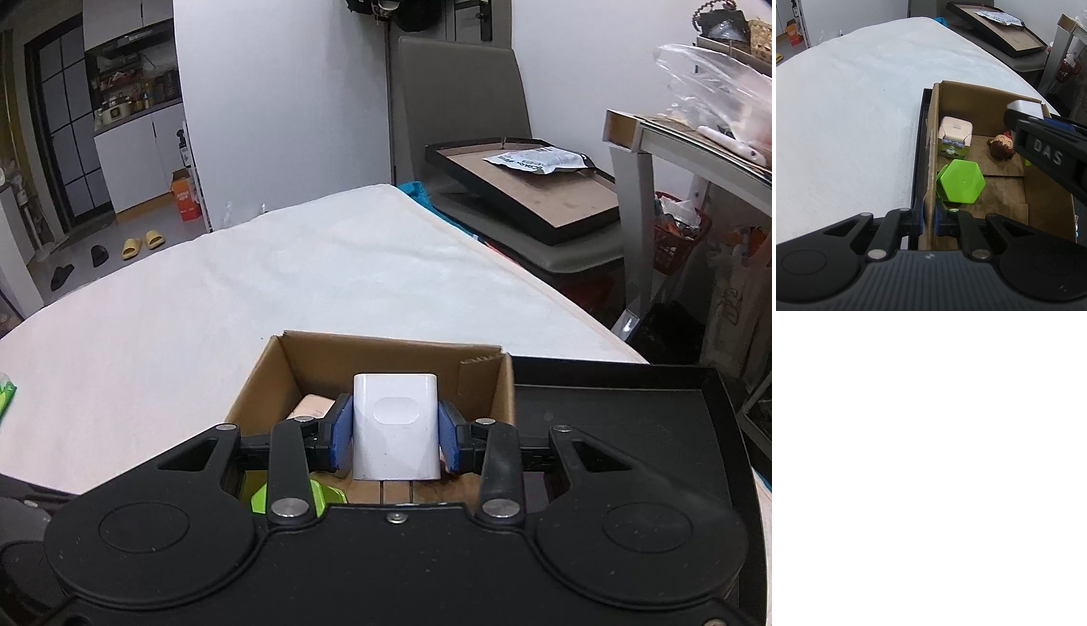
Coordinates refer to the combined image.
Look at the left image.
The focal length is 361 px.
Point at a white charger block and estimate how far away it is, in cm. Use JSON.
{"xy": [395, 427], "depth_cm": 12.2}
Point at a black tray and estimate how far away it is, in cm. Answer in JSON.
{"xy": [617, 400], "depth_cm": 28.1}
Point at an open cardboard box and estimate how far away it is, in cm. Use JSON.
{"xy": [386, 356], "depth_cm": 22.8}
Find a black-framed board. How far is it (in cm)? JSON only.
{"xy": [526, 189], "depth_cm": 66.6}
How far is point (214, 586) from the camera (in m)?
0.035
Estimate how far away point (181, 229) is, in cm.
177.4
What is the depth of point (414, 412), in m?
0.124
